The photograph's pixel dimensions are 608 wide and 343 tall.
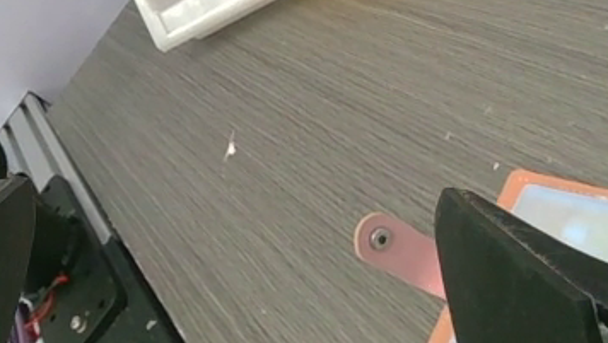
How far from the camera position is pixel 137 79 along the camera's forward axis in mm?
628

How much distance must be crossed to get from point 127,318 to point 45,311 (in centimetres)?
8.9

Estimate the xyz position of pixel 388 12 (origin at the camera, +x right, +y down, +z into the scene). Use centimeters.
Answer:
(4.9, -9.5, 44.0)

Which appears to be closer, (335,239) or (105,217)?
(335,239)

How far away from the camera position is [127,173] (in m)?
0.561

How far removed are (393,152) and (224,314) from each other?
12.9cm

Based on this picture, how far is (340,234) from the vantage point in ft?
1.251

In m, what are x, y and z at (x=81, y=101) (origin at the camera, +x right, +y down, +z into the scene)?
(-0.215, -0.067, 0.692)

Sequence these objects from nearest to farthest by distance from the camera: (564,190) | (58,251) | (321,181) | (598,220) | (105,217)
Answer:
(598,220) < (564,190) < (321,181) < (58,251) < (105,217)

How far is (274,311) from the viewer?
38.6 centimetres

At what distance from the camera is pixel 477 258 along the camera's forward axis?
0.127 metres

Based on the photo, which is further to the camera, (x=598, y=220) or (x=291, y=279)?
(x=291, y=279)

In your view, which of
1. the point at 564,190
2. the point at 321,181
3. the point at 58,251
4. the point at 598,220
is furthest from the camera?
the point at 58,251

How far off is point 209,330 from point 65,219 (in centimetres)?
18.8

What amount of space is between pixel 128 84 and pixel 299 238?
30.3 centimetres

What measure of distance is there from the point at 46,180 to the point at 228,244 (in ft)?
0.940

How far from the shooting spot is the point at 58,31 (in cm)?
77.4

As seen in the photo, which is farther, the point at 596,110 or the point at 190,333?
the point at 190,333

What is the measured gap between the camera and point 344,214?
15.24 inches

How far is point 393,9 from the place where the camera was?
0.439 metres

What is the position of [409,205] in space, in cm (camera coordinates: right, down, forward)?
(4.9, 1.6, 36.0)

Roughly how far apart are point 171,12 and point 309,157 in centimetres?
18.6

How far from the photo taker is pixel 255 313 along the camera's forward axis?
0.395 metres
